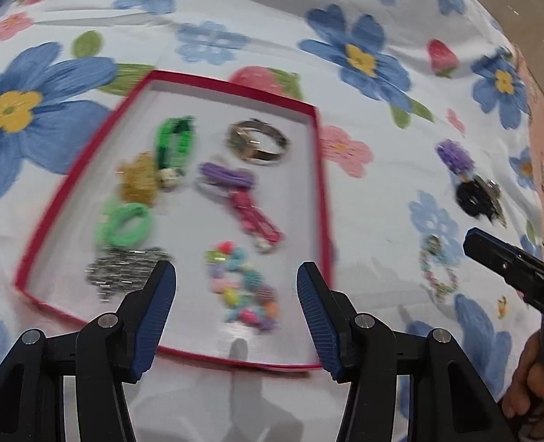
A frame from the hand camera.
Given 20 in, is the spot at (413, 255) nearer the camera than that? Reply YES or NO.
YES
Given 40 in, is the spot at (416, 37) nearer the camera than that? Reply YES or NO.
YES
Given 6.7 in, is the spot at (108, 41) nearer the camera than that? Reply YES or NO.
NO
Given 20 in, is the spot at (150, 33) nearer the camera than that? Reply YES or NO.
YES
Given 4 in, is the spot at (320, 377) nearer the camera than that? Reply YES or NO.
NO
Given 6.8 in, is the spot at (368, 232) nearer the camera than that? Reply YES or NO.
NO
